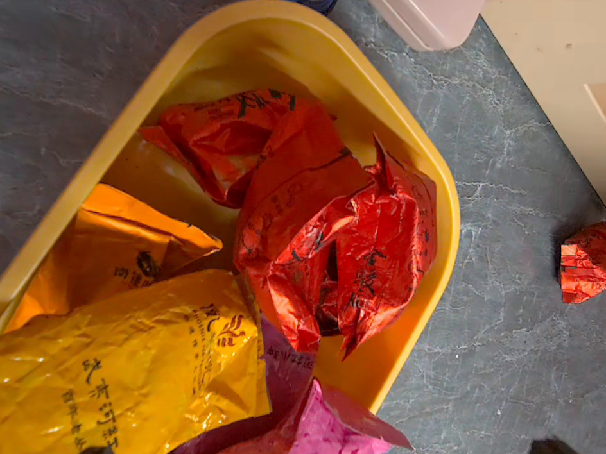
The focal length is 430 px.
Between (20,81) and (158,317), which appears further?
(20,81)

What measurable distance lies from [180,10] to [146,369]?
0.14 metres

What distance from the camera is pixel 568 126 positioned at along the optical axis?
0.32 metres

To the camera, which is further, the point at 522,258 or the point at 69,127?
the point at 522,258

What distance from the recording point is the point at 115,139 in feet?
0.43

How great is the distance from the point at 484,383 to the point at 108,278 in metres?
0.32

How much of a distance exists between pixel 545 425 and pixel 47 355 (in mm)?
479

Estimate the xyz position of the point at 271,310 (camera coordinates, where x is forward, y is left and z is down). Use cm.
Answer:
(16.0, 1.1, 2.9)

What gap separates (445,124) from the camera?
284 millimetres

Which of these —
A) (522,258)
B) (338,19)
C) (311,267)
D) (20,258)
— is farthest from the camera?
(522,258)

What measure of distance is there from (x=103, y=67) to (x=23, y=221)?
68mm

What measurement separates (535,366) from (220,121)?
1.244 feet

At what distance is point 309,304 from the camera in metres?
0.17

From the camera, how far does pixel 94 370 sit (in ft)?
0.44

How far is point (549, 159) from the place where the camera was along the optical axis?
347mm

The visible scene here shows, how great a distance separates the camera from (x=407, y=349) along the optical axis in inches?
8.35

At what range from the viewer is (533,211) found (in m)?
0.35

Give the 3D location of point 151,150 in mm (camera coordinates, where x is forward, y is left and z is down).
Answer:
(180, 62, -30)

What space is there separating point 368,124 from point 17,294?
14.6cm

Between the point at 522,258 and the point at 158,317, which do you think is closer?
the point at 158,317

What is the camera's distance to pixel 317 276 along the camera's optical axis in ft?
0.58

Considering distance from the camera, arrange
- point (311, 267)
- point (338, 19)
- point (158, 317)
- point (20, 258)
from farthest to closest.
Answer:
1. point (338, 19)
2. point (311, 267)
3. point (158, 317)
4. point (20, 258)

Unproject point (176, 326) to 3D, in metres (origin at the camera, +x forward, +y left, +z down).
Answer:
(0.150, 0.043, 0.032)
